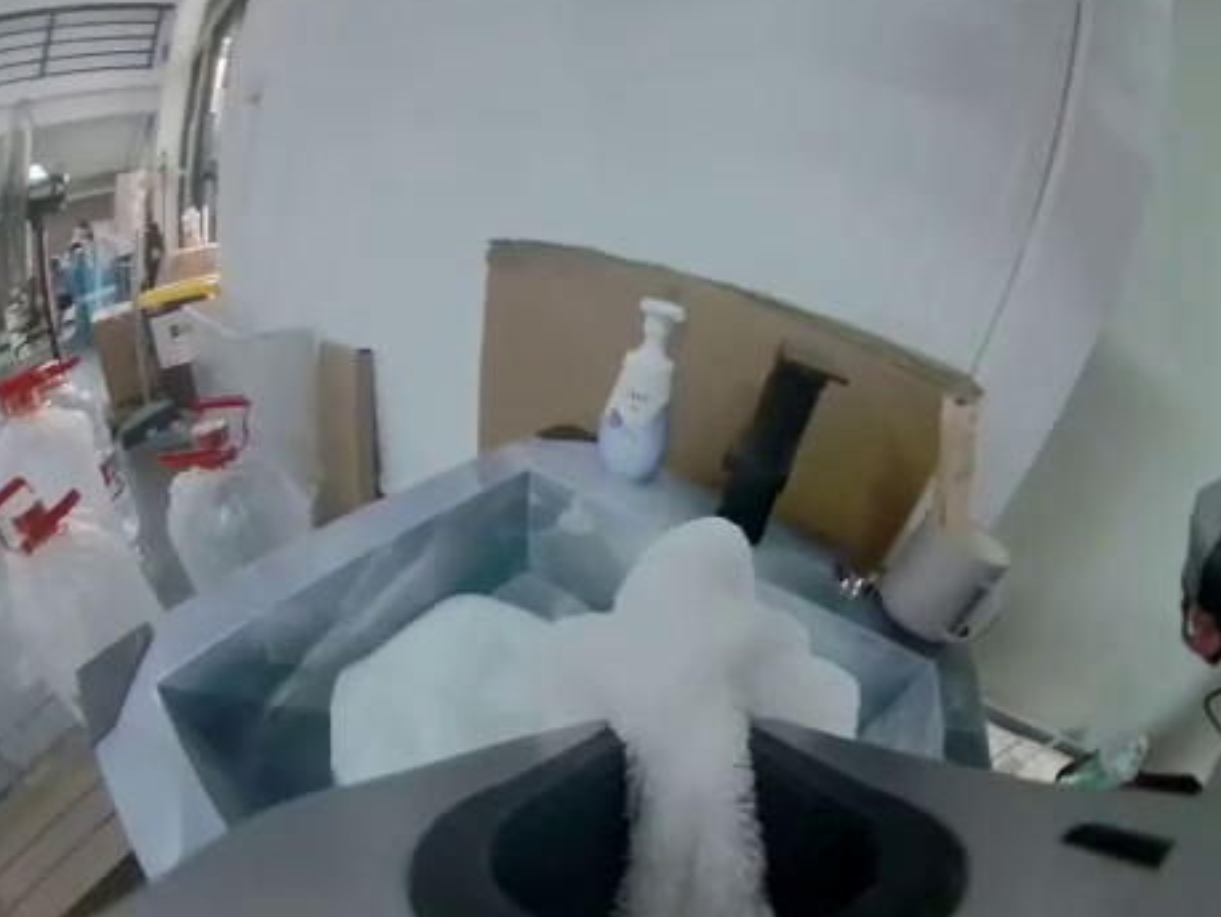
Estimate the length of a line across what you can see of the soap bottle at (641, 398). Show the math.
Real span ≈ 17.2 cm
Opposite edges: (622, 477), (666, 301)
Span in the image = √((666 - 622)² + (477 - 301)²) = 181 px
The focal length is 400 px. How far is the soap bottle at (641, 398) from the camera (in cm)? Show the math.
Distance from the camera = focal length × real span / span in the image = 400 × 17.2 / 181 = 38.0 cm
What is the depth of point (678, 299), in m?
0.404
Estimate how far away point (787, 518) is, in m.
0.437
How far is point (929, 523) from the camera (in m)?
0.299
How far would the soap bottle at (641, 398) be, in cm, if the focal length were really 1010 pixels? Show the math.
Distance from the camera = focal length × real span / span in the image = 1010 × 17.2 / 181 = 96.0 cm
